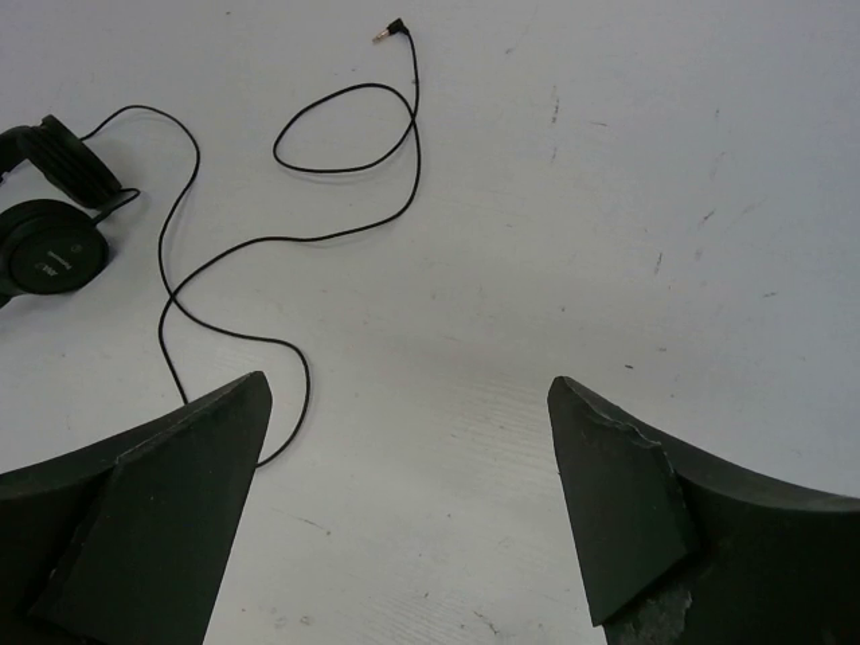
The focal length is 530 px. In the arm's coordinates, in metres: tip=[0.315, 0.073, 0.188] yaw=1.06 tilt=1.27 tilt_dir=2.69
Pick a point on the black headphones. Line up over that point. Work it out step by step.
Black headphones: pixel (51, 242)
Where the gripper would land: (477, 466)
Error right in the picture ≈ -0.290 m
Error up in the picture ≈ 0.152 m
Picture right, in the arm's axes = (cos(yaw), sin(yaw)) = (cos(1.06), sin(1.06)) = (0.489, 0.872)
Picture up, in the arm's axes = (-sin(yaw), cos(yaw)) = (-0.872, 0.489)
Move = error right × picture right + error up × picture up = -0.290 × (0.489, 0.872) + 0.152 × (-0.872, 0.489) = (-0.274, -0.179) m
Goal = tip + move = (0.315, 0.073) + (-0.274, -0.179) = (0.041, -0.106) m
Length of the move = √((-0.274)² + (-0.179)²) = 0.327 m
Lined up already (within 0.02 m)? 0.327 ≥ 0.02, so no
